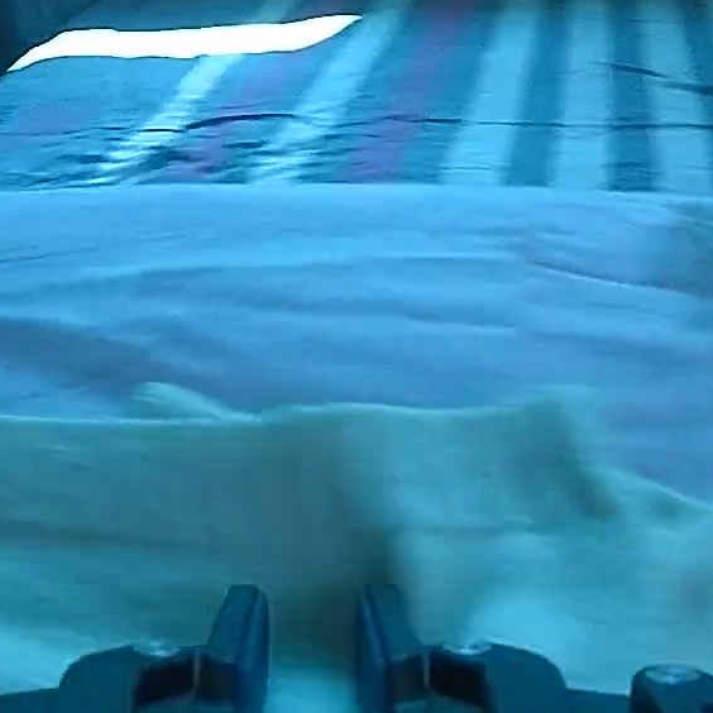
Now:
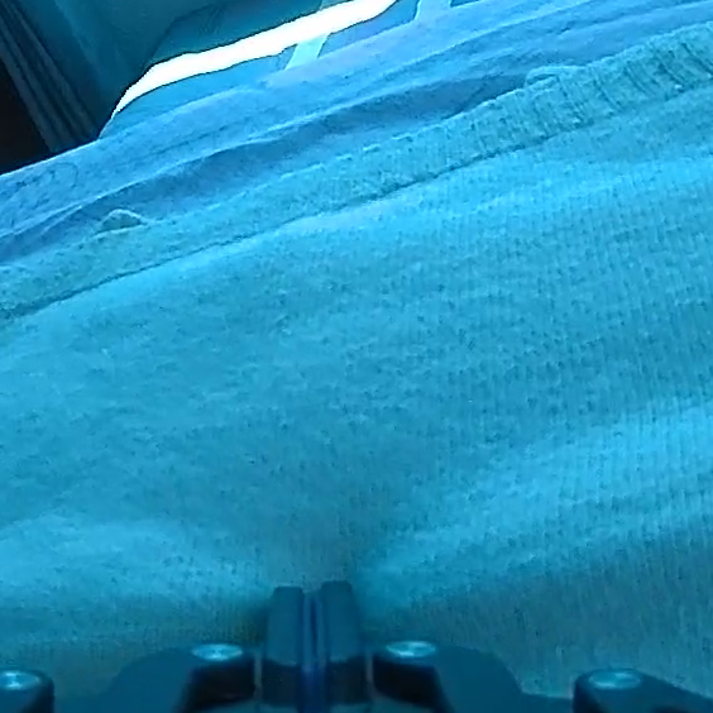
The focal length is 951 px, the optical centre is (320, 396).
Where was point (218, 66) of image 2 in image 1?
[125, 53]
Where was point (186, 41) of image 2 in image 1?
[113, 12]
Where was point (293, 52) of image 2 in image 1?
[198, 66]
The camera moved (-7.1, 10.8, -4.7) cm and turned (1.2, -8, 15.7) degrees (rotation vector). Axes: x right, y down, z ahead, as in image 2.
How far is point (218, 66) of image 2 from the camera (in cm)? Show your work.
In image 1: (125, 53)
Lens distortion: too large to triangulate
Depth by eye ≈ 149.9 cm
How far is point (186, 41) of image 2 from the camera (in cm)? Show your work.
In image 1: (113, 12)
Lens distortion: too large to triangulate
Depth by eye ≈ 172.4 cm
